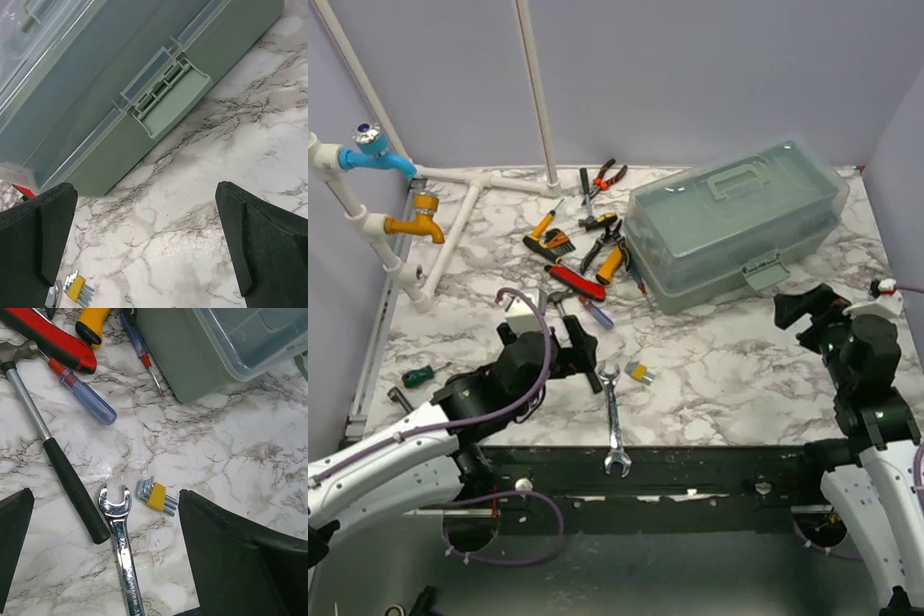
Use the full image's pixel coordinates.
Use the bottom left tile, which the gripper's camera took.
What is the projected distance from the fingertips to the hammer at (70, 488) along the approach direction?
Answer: 2.9 inches.
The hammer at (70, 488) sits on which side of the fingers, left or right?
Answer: I'd say left.
